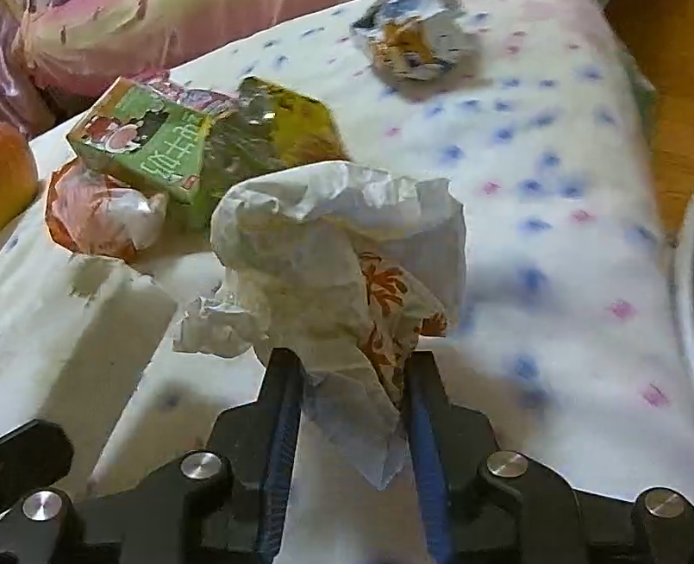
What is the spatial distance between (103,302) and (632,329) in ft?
0.489

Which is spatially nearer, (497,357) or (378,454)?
(378,454)

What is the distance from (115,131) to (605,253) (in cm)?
22.3

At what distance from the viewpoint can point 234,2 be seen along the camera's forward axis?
73.5 centimetres

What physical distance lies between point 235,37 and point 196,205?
0.665 metres

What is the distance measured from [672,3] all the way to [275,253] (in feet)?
4.274

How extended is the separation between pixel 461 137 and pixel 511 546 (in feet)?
0.575

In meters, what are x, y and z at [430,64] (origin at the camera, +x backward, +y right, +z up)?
(-0.234, 0.040, 0.101)

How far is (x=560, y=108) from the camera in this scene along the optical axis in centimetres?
19.5

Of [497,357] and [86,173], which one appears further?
[86,173]

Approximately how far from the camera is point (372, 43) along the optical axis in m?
0.245

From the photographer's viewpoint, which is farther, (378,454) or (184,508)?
(378,454)

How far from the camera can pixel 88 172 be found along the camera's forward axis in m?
0.246

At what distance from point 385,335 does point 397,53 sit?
170mm

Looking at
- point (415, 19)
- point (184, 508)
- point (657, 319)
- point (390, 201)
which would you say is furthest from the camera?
point (415, 19)

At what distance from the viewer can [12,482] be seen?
11.6cm

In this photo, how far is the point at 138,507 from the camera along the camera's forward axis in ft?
0.219

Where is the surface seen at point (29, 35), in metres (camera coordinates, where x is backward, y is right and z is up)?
(-1.552, -1.173, 0.876)

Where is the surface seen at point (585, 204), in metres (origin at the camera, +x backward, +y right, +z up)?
(-0.163, 0.079, 0.024)

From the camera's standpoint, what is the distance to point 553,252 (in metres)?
0.157

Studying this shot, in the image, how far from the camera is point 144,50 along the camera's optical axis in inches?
38.87

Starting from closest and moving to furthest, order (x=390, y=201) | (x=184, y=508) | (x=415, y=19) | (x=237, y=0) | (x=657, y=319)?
(x=184, y=508), (x=390, y=201), (x=657, y=319), (x=415, y=19), (x=237, y=0)

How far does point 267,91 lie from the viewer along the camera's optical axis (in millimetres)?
189
